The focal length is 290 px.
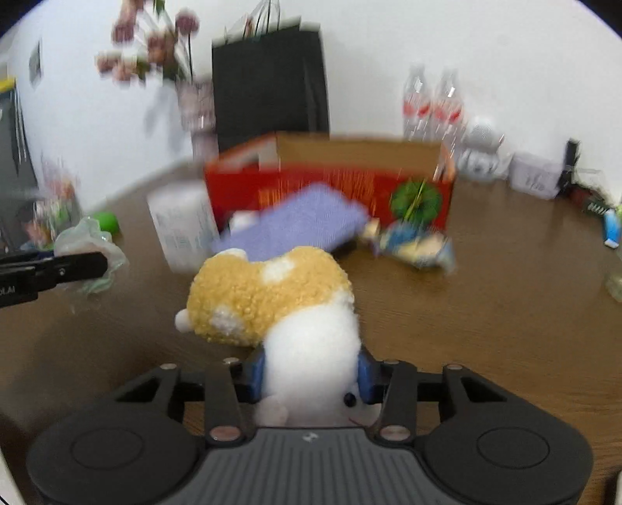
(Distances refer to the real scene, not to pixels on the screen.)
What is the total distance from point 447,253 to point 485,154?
0.387 meters

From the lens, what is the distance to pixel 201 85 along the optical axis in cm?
55.6

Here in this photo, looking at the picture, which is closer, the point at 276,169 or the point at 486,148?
the point at 276,169

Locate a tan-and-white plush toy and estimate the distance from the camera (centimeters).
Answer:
(280, 306), 14.1 centimeters

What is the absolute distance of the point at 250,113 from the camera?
558 mm

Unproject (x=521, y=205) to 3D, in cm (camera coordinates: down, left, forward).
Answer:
(-12.6, -35.7, 38.8)

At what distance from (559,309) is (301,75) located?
0.566 m

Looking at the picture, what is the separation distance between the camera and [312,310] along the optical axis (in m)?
0.129

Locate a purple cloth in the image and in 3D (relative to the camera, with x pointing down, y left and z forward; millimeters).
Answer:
(295, 225), at (-51, 17, 271)

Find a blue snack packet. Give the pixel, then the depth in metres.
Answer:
[416, 244], 0.265 metres

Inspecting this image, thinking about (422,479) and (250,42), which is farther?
(250,42)

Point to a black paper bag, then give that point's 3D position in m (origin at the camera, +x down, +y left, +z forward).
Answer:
[268,81], at (-0.415, 0.092, 0.499)

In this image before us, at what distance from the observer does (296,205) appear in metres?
0.295

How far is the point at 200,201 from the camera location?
254 millimetres

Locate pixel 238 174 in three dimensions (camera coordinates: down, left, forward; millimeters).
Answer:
(-138, 97, 355)

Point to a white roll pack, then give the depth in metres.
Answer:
[182, 225], 0.253 metres

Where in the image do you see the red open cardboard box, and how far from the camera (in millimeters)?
[331, 182], 315 millimeters

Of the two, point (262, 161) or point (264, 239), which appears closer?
point (264, 239)

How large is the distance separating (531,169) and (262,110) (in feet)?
1.891

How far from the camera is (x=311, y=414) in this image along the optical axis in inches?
3.89

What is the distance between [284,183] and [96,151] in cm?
132.0

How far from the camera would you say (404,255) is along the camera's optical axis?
0.859 feet

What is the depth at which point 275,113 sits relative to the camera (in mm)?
538
